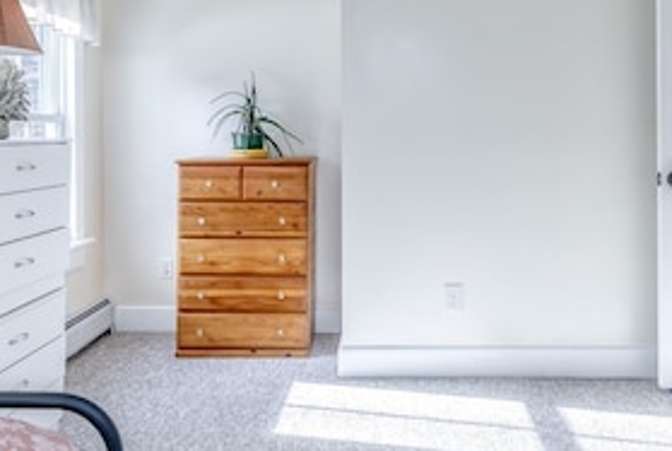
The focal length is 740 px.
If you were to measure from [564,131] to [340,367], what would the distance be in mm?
1546

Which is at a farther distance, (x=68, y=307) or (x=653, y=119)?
(x=68, y=307)

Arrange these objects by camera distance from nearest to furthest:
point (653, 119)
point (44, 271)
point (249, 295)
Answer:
point (44, 271) → point (653, 119) → point (249, 295)

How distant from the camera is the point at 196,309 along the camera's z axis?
4000mm

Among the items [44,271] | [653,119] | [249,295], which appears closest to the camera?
[44,271]

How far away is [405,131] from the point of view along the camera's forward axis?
3491 mm

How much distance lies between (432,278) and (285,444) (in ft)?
3.59

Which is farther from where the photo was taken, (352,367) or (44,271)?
(352,367)

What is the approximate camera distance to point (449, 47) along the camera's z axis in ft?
11.2

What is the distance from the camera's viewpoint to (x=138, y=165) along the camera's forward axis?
14.6 feet

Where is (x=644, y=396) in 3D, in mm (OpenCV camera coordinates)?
(1369, 754, 3197)

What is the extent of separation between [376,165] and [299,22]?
48.4 inches

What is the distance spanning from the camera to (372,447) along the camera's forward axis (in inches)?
111

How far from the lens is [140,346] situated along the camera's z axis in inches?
168

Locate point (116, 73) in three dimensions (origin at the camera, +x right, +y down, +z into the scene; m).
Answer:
(-1.24, -0.89, 4.42)

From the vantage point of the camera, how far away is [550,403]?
3.18 m

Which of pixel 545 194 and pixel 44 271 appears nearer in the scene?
pixel 44 271

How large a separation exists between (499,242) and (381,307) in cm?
64

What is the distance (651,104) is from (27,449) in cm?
300

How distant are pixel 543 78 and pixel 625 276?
103cm

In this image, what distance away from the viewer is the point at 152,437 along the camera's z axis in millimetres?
2997

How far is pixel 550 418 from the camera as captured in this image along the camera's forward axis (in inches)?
119

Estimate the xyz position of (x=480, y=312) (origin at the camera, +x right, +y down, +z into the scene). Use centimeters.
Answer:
(71, 41, 354)
